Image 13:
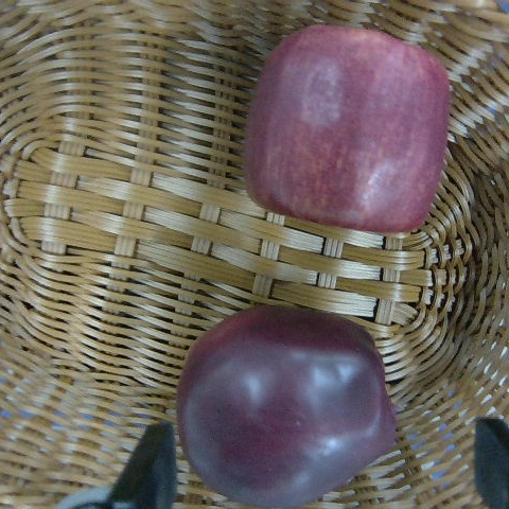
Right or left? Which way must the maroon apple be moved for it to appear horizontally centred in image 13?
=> left
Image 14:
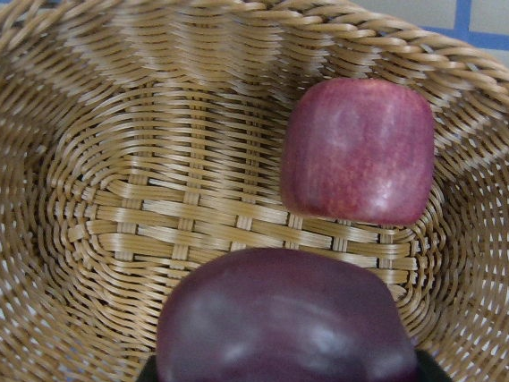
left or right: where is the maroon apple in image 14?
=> right
